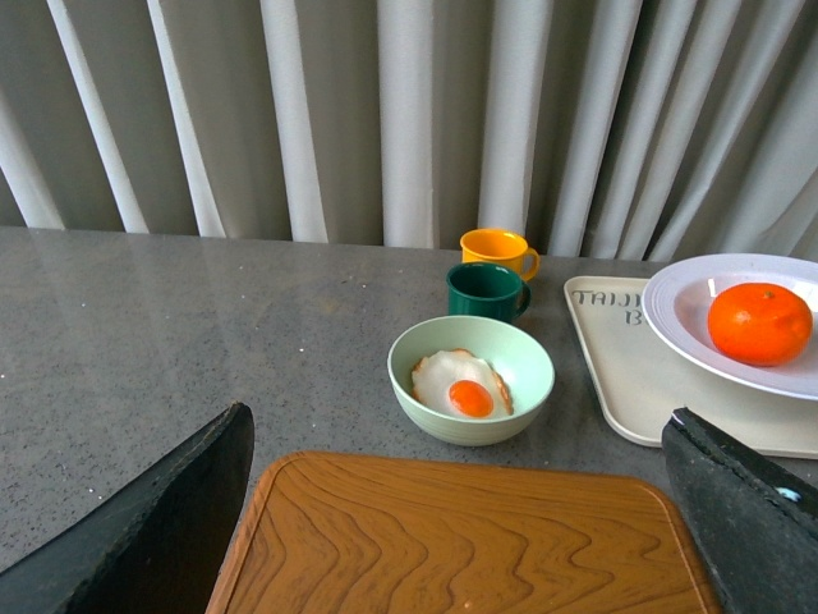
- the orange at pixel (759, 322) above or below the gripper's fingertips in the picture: above
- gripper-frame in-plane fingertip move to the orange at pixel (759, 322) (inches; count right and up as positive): [+11, -6]
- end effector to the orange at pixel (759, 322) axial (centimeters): 28
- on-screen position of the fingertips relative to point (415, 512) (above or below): above
